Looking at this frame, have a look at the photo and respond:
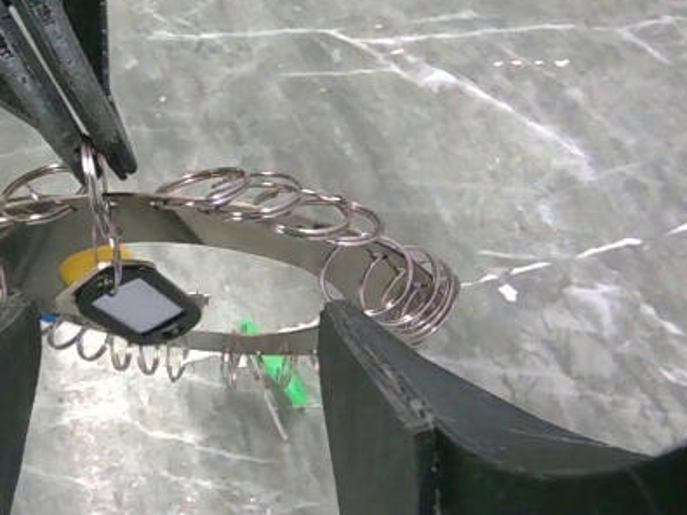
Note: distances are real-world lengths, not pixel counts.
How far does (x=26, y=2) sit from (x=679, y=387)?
0.297m

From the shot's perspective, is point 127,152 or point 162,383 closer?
point 127,152

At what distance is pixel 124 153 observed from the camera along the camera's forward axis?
152 millimetres

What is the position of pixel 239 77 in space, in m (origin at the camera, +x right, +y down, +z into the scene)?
(-0.059, -0.100, 0.412)

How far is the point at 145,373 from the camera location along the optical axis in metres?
0.349

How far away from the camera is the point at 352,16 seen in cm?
42.4

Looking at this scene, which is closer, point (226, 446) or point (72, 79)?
point (72, 79)

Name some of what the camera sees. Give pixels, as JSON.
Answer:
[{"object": "keyring", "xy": [240, 230]}]

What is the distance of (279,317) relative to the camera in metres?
0.356

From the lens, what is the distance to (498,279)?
35.9cm

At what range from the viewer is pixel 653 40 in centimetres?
40.4

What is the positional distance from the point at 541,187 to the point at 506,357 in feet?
0.280

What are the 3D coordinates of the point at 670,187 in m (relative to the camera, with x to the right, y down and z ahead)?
(0.146, -0.033, 0.373)

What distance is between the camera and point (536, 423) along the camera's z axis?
0.296 feet

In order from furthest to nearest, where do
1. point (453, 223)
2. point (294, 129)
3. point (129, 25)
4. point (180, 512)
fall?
1. point (129, 25)
2. point (294, 129)
3. point (453, 223)
4. point (180, 512)

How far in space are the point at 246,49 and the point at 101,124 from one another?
287mm

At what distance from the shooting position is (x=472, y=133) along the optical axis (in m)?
0.390

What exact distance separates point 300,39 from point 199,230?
276 millimetres
